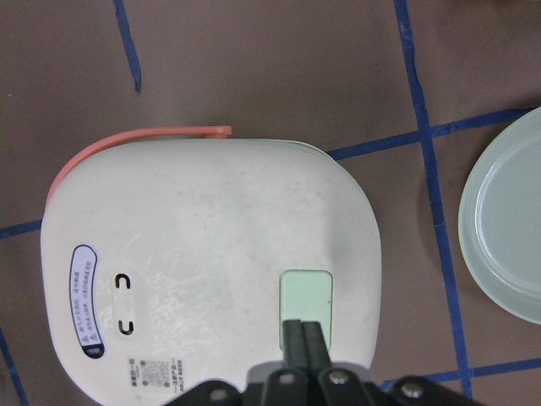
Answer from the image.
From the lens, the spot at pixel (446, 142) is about 35 centimeters away.
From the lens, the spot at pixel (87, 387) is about 22 centimeters away.
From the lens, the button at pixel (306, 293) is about 19 centimeters away.
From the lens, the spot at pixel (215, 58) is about 36 centimeters away.
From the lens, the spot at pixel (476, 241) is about 34 centimeters away.
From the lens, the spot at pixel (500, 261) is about 35 centimeters away.
